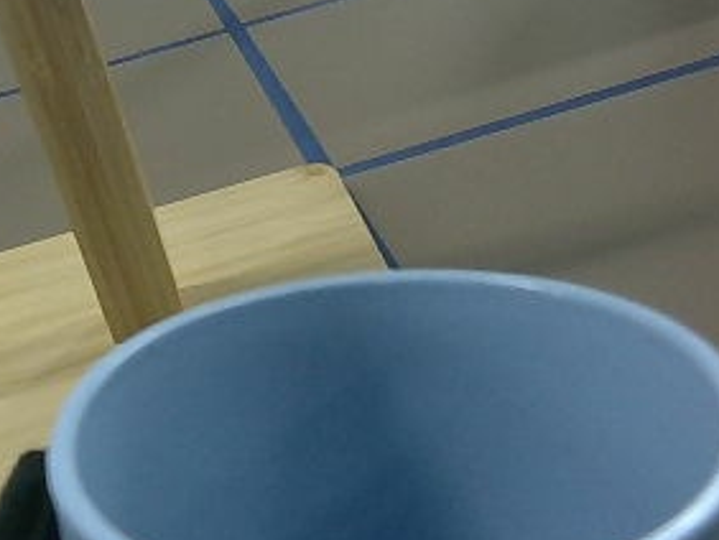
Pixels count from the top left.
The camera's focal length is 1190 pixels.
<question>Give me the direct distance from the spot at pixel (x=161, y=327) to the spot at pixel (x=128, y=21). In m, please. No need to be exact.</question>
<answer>0.63</answer>
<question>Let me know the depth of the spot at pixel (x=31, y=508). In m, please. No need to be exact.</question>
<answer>0.13</answer>
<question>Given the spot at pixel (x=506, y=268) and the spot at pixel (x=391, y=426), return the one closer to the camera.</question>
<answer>spot at pixel (x=391, y=426)</answer>
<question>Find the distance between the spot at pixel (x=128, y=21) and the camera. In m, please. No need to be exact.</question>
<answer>0.75</answer>
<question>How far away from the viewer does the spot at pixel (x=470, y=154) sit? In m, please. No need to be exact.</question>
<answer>0.47</answer>
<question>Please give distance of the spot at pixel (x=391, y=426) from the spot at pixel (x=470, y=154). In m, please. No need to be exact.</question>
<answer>0.32</answer>
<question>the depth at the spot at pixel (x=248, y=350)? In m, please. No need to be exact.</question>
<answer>0.16</answer>
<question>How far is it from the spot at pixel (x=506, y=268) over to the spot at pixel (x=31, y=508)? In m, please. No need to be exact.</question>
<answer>0.27</answer>
